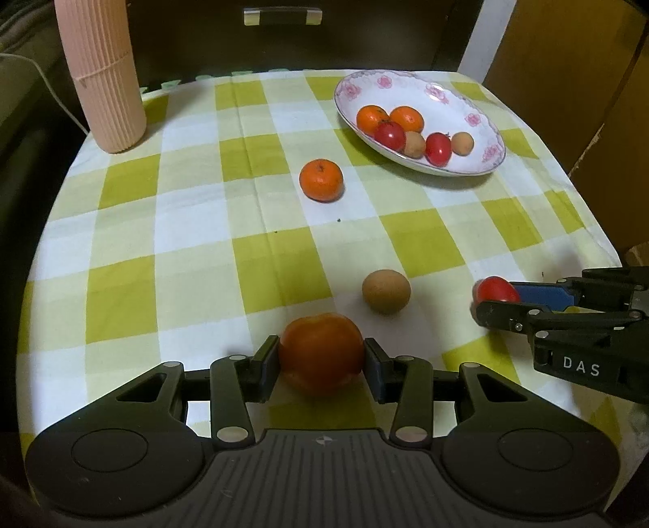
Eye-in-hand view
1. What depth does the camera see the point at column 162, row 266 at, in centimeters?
18.1
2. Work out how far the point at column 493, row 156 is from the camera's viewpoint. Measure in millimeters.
247
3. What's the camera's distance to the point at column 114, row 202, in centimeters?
19.9
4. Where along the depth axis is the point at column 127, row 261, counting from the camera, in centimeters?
17.8
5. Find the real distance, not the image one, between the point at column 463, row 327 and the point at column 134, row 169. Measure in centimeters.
29.4
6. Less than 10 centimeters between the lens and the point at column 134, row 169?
No.
